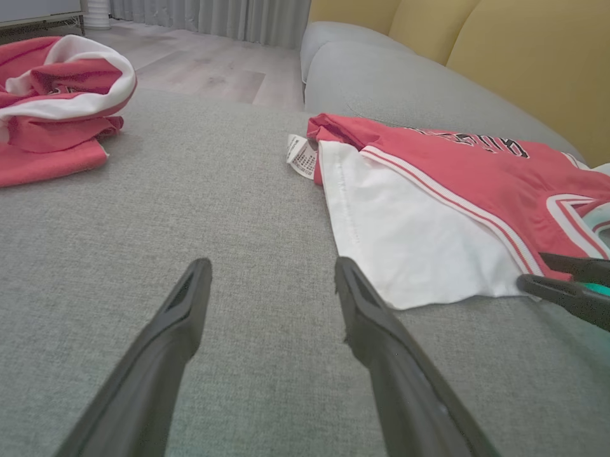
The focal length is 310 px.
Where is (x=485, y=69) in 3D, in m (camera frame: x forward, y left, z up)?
(1.215, -0.661, 0.584)

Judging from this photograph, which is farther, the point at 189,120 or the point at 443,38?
the point at 443,38

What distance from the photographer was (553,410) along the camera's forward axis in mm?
151

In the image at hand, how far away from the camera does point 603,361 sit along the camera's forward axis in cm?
17.8

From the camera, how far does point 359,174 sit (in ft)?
0.76

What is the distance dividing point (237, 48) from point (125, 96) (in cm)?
309.1

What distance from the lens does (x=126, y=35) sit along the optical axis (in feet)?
8.14

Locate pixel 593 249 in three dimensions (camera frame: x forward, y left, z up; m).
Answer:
(0.228, -0.200, -0.015)

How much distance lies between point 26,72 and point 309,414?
0.32 meters

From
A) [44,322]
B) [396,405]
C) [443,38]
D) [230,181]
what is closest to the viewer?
[396,405]

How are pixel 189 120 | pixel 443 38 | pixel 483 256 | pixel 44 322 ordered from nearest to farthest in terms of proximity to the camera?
1. pixel 44 322
2. pixel 483 256
3. pixel 189 120
4. pixel 443 38

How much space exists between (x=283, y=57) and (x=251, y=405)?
10.430 ft

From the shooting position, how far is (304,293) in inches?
6.61

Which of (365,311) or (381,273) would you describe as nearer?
(365,311)

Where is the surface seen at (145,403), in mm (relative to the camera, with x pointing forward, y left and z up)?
(56, 31, -34)

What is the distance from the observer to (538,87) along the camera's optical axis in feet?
3.08

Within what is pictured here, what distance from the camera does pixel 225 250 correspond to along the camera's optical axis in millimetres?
179

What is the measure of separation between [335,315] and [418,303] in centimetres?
5.0

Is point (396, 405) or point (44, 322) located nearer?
point (396, 405)

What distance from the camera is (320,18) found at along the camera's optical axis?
2.50 meters

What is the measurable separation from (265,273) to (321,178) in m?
0.10

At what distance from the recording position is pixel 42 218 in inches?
6.59

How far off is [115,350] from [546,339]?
22.4 cm
